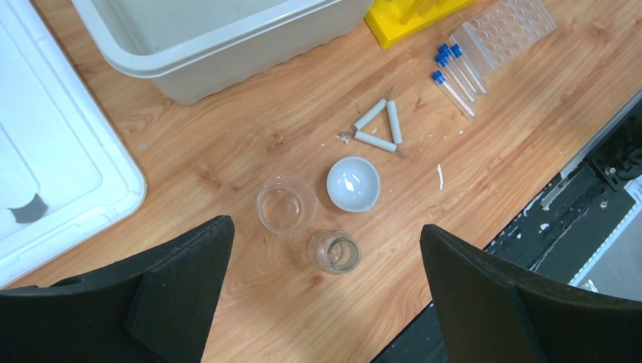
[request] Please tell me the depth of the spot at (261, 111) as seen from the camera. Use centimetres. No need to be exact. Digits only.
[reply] 39
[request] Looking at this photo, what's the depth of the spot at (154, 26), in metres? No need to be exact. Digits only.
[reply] 0.37
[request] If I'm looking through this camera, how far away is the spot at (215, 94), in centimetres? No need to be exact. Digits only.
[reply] 38
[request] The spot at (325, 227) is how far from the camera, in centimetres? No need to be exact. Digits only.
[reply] 39
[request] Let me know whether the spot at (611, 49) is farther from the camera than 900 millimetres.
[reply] no
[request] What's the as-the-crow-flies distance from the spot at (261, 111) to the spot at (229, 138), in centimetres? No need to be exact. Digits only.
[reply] 5
